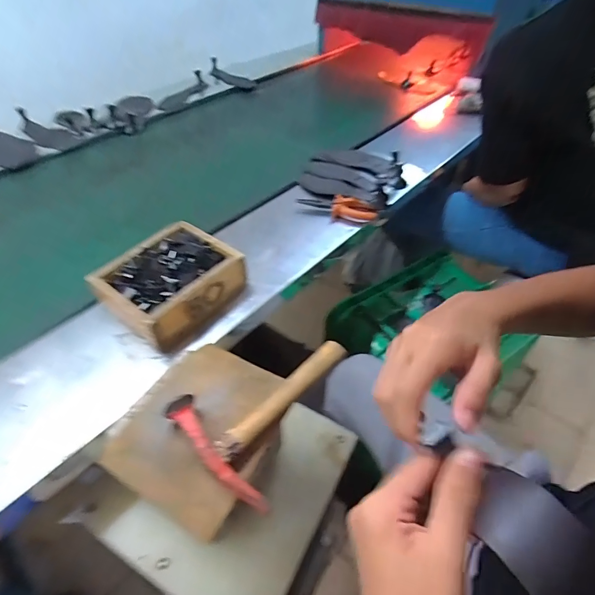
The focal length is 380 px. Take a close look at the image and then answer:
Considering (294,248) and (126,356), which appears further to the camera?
(294,248)

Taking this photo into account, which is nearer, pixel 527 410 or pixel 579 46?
pixel 579 46

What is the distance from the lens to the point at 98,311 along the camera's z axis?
1.883ft

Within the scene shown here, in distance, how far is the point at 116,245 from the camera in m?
0.714

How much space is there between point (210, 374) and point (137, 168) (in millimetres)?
710

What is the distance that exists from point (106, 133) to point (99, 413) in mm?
870

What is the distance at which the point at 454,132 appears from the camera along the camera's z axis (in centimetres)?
107.2

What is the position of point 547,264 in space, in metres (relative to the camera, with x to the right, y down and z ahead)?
(0.574, -0.076, 0.870)

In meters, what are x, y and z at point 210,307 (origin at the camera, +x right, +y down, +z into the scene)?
(-0.129, 0.014, 0.560)

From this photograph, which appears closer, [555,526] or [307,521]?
[555,526]

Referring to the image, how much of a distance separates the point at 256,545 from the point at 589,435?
1.243 m

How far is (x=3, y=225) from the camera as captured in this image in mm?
763

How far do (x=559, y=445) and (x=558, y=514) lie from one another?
1329mm

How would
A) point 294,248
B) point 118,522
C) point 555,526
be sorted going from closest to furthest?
point 555,526 → point 118,522 → point 294,248

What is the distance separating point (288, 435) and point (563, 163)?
26.13 inches

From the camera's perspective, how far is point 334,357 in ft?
1.527

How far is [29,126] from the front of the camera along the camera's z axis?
3.420ft

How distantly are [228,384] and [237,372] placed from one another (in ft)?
0.064

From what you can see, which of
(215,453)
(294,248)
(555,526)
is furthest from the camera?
(294,248)

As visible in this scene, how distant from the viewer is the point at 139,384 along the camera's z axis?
0.505m

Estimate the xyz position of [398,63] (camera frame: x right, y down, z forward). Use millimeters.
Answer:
(379, -876, 1412)

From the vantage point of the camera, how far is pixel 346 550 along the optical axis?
1.038 meters

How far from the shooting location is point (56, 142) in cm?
99.9
